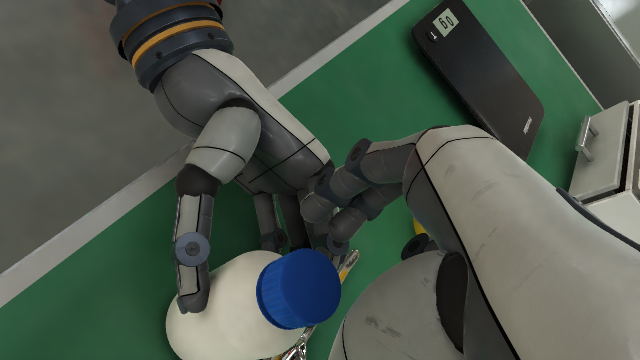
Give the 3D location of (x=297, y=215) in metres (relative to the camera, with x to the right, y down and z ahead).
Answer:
(-0.015, 0.023, 0.291)

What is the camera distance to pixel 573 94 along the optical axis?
790 millimetres

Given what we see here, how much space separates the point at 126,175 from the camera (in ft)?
3.612

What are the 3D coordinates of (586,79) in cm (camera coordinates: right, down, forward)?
(59.8, -22.6, 100.2)

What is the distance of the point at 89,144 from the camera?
107.8 cm

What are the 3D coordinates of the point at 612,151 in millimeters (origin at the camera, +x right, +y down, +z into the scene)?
(401, -39, 612)

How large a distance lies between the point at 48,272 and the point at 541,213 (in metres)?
0.248

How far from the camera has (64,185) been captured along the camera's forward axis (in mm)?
1012

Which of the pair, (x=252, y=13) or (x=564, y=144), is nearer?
(x=564, y=144)

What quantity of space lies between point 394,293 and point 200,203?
144 mm

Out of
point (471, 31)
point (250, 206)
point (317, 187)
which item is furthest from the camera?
point (471, 31)

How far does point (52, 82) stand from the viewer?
42.67 inches

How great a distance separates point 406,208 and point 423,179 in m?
0.308

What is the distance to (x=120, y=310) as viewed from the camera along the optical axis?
0.254m

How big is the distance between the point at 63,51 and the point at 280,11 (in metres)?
0.788

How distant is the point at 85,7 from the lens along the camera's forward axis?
1.210 meters

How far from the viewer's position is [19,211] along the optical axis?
94.3 centimetres

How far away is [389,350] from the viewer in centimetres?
9.8

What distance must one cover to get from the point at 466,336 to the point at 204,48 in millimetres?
212

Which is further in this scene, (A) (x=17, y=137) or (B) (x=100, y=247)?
(A) (x=17, y=137)

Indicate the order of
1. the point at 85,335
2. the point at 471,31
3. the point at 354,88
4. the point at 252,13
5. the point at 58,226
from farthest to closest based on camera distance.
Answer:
the point at 252,13
the point at 58,226
the point at 471,31
the point at 354,88
the point at 85,335

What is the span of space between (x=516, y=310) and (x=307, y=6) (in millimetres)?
1827

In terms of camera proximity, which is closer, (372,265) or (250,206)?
(250,206)
